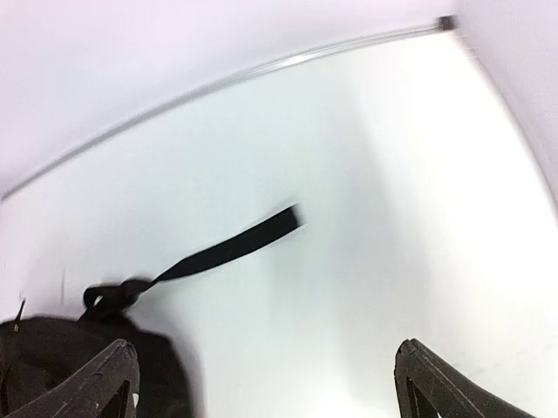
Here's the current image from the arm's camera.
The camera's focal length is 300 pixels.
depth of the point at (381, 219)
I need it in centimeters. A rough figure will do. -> 28 centimeters
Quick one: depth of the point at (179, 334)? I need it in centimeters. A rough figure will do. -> 30 centimeters
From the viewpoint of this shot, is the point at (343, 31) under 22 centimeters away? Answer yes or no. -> no
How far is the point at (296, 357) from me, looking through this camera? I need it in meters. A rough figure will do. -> 0.26 meters
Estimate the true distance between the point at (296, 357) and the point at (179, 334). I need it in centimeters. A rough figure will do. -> 13 centimeters
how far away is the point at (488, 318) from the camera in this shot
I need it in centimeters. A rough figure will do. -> 21 centimeters
